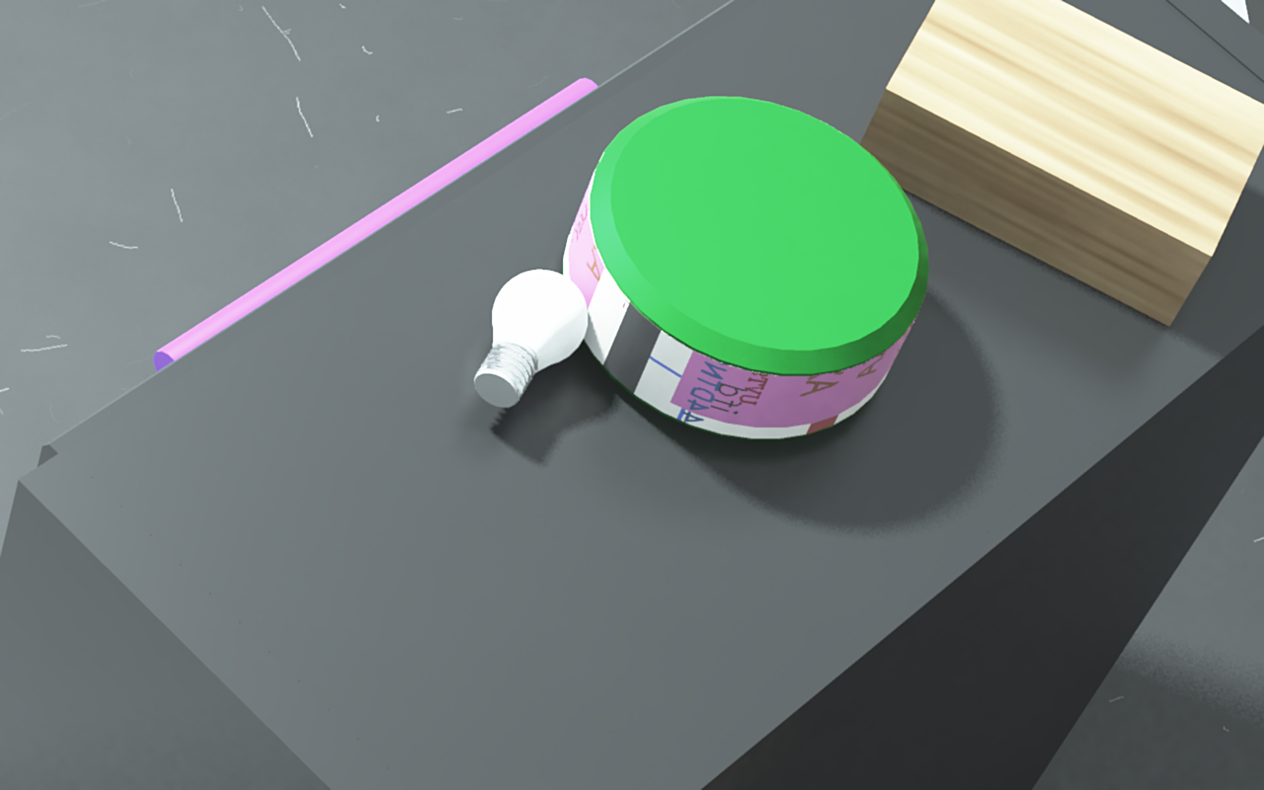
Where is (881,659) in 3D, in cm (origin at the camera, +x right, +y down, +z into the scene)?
(5.9, 6.3, 92.8)

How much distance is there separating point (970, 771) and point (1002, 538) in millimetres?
234

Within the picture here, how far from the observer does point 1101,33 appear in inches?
39.78

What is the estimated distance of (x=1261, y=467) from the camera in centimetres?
142.5

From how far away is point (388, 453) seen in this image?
2.975ft

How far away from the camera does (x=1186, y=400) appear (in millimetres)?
996

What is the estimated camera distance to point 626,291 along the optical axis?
0.91 metres

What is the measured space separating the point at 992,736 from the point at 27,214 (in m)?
0.41

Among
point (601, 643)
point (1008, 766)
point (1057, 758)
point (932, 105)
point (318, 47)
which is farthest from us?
point (318, 47)

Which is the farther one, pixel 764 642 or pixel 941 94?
pixel 941 94

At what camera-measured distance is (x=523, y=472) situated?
91.4cm

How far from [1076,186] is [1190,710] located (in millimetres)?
416

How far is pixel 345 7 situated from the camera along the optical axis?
1443 millimetres

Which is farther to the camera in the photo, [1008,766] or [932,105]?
[1008,766]

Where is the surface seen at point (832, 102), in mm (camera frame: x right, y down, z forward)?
(52, -76, 1012)

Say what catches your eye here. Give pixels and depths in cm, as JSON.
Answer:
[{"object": "block", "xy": [1069, 143], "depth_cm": 98.3}, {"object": "can", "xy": [746, 268], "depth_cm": 92.2}]

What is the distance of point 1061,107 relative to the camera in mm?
990

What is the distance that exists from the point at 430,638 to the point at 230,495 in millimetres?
57
